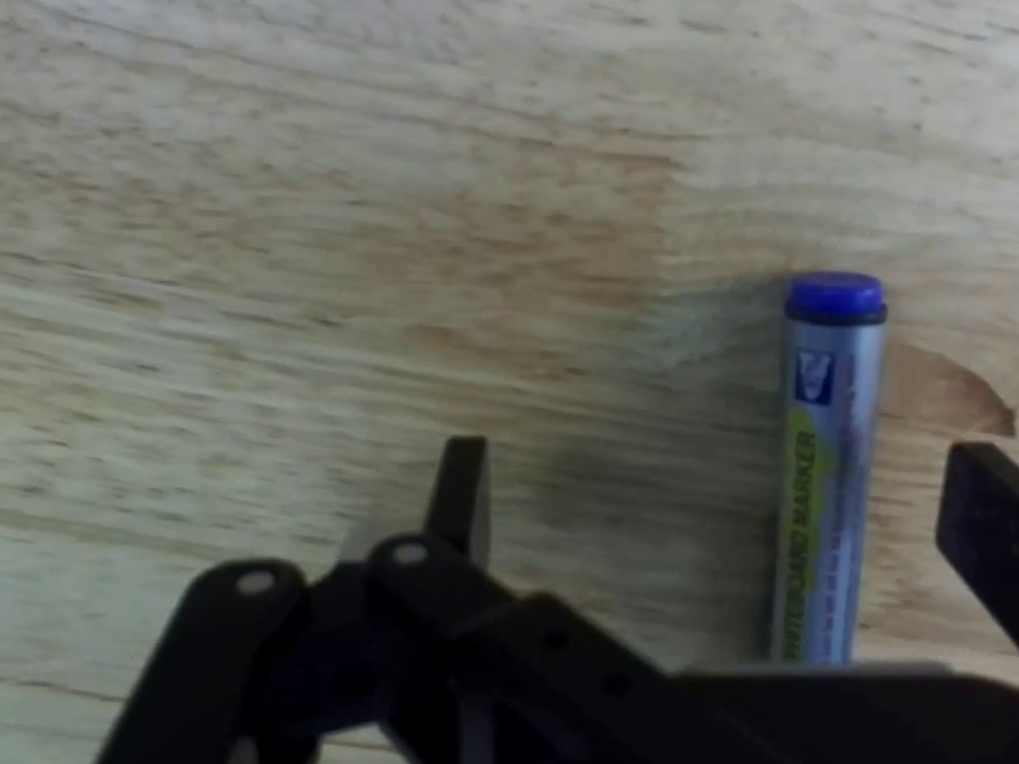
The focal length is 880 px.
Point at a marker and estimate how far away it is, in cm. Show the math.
Position in the image: (827, 476)
Edge pixels: (783, 466), (869, 471)
Span in the image = √((869 - 783)² + (471 - 466)²) = 86 px
True span ≈ 1.6 cm
Depth = focal length × true span / span in the image = 880 × 1.6 / 86 = 16.4 cm
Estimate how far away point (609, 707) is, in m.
0.083
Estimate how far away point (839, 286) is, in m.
0.164
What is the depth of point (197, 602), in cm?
10.5
